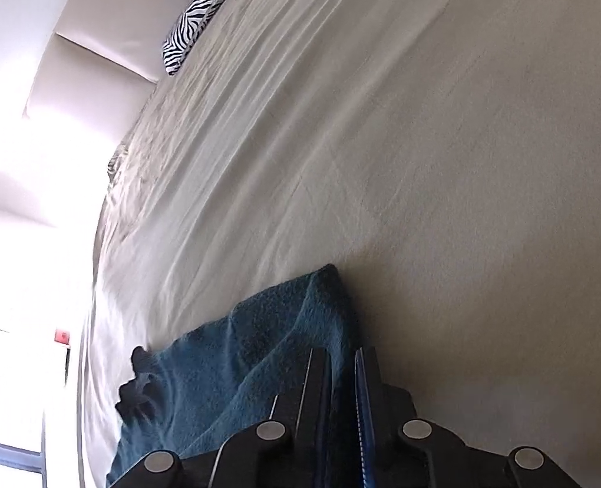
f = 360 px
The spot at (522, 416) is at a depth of 3.3 in.
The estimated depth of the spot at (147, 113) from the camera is 51.1 in.
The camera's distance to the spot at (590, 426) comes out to 2.6 in.
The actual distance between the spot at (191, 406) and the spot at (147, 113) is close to 52.9 in.
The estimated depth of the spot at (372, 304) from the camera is 5.7 in.
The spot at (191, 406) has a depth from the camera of 9.4 in.
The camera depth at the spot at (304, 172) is 8.7 in.
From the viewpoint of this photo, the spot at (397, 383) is 4.9 in away.
